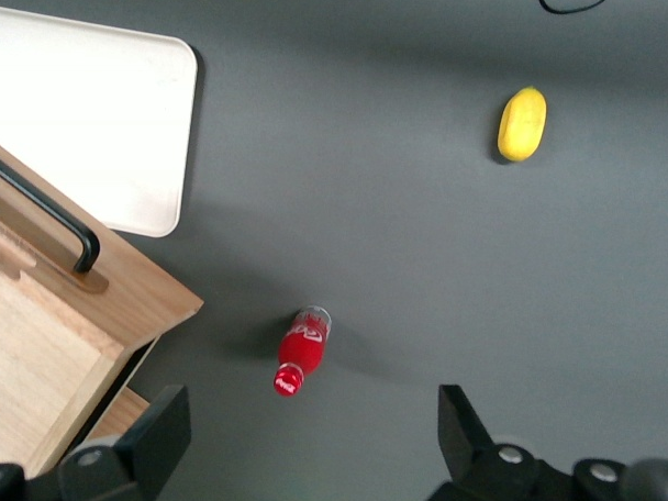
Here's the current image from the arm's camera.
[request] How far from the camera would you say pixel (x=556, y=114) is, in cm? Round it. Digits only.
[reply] 54
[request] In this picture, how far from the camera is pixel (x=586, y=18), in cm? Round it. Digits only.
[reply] 52
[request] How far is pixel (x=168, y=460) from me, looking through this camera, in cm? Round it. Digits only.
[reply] 13
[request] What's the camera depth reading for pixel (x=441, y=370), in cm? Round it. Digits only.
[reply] 61
